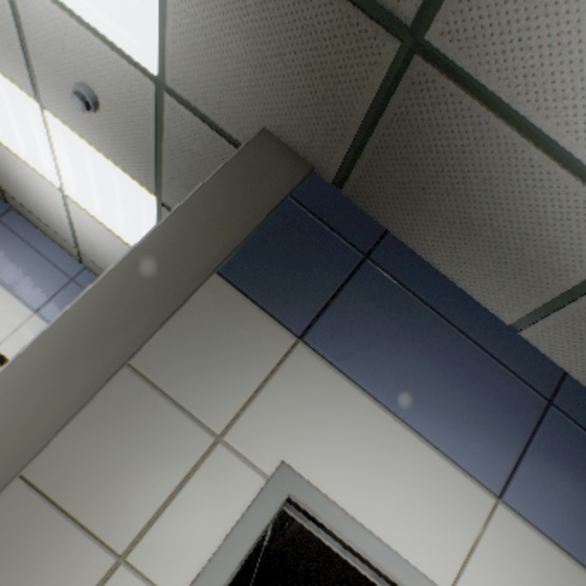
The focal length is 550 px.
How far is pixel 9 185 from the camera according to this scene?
17.5ft

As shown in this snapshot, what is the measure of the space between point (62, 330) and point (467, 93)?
157cm

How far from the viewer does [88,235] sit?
4.98m

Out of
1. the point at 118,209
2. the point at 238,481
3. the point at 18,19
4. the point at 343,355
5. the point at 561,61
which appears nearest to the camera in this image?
the point at 561,61

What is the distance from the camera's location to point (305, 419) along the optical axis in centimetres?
204

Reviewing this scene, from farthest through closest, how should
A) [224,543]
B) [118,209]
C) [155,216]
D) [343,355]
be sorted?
[118,209] → [155,216] → [343,355] → [224,543]

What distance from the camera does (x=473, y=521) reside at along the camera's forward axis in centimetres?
203

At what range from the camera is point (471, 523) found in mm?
2023

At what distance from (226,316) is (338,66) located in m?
0.99

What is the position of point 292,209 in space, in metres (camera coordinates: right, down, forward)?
(0.00, -0.35, 2.41)

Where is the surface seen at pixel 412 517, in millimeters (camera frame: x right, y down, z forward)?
(446, 843, 1980)

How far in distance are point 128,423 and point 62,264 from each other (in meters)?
4.29

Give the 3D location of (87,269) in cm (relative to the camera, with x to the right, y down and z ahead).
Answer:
(-213, -21, 576)

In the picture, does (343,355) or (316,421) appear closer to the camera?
(316,421)

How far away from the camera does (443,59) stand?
5.89 feet

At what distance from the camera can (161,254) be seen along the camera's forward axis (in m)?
2.15

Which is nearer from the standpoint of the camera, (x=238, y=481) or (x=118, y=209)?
(x=238, y=481)

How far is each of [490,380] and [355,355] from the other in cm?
60

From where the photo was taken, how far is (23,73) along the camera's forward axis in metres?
3.56

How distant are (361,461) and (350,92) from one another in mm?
1362

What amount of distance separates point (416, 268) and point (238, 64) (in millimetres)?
1122

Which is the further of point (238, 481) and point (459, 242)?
point (459, 242)

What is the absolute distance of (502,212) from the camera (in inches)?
80.1
